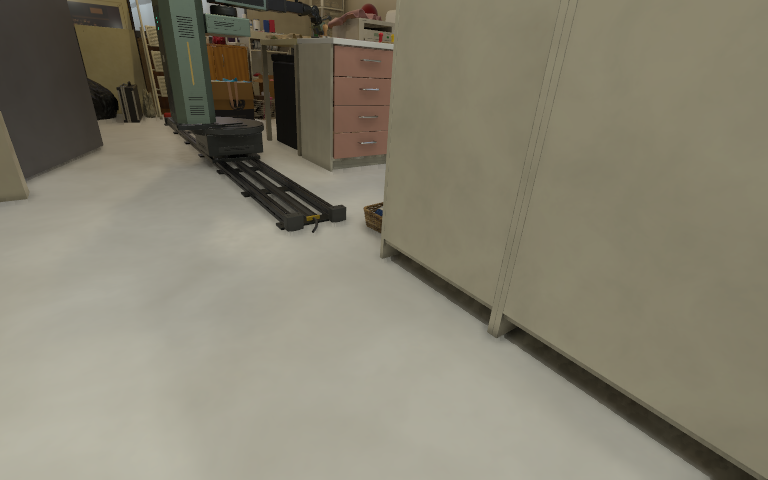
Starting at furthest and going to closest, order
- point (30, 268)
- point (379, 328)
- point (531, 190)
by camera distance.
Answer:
point (30, 268), point (379, 328), point (531, 190)

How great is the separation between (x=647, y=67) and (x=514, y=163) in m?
0.281

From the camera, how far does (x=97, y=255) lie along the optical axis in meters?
1.216

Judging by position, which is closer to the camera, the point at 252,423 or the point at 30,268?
the point at 252,423

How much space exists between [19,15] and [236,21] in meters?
0.995

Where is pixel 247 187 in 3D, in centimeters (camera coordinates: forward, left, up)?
(182.4, 66.9, 25.7)

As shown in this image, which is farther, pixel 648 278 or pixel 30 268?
pixel 30 268

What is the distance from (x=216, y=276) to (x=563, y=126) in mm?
1018

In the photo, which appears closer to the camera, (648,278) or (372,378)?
(648,278)

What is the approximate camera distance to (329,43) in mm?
2032

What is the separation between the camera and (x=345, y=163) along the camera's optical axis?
2.411 meters

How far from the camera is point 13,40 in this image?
1762 mm

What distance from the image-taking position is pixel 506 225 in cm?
86.2

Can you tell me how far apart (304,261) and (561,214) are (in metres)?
0.823

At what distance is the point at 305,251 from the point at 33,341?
0.735 meters

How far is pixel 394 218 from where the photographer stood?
47.53 inches

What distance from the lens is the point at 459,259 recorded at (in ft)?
3.306

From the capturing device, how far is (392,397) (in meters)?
0.769

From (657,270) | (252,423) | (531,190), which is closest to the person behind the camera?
(657,270)

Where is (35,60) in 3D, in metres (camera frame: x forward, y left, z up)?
(1.904, 1.784, 0.919)

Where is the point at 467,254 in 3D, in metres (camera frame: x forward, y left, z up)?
(0.980, -0.220, -0.038)

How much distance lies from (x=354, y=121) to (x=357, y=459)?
197.2 cm

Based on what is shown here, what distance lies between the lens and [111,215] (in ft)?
4.961
